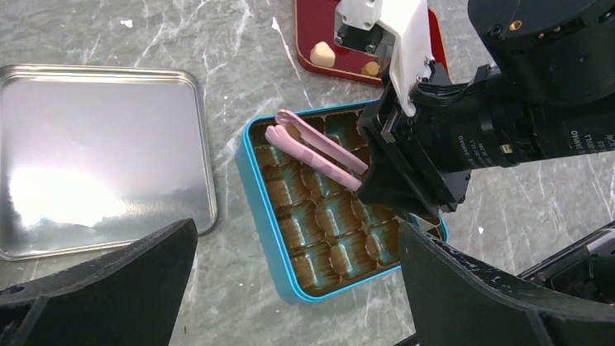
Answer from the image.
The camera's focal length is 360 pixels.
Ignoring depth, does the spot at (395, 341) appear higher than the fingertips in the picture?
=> No.
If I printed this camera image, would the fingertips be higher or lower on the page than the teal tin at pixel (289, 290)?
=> Higher.
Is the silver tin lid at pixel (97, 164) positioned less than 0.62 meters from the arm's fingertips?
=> Yes.
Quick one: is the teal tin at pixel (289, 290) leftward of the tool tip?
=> Yes.
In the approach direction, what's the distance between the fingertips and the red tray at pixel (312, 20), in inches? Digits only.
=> 16.3
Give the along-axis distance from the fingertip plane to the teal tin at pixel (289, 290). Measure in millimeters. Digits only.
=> 52
